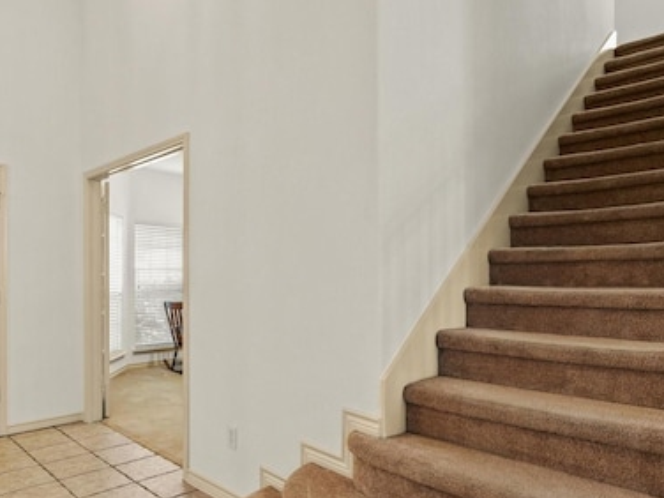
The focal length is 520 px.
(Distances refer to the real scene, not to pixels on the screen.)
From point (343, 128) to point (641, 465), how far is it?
5.28 ft

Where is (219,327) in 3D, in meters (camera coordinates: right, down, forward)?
(-0.63, 0.44, 2.85)

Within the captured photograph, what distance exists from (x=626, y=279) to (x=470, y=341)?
0.77 m

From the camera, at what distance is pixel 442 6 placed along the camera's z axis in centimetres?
260

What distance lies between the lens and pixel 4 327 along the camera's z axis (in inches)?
149

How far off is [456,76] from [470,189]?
563 mm

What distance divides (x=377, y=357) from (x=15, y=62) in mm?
3760

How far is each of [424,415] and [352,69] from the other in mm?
1477

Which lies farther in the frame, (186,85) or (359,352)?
(186,85)

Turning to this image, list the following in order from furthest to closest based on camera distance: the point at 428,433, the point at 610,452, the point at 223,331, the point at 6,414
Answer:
the point at 6,414
the point at 223,331
the point at 428,433
the point at 610,452

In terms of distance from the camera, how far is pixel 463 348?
2387mm

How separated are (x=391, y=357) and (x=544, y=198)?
1.65 metres

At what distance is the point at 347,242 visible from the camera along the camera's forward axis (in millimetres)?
2263

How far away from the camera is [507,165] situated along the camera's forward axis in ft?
10.6

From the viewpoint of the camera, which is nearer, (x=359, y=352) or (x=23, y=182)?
(x=359, y=352)

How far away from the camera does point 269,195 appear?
2609 mm

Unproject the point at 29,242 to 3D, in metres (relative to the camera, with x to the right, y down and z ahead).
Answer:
(-2.41, -0.05, 3.96)

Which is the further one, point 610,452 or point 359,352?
point 359,352

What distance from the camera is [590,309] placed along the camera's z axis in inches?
91.8

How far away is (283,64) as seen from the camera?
8.43ft

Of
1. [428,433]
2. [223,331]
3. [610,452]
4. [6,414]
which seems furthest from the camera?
[6,414]

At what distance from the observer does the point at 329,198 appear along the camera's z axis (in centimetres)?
234

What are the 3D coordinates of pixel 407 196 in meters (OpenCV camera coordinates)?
(0.31, -0.22, 2.33)
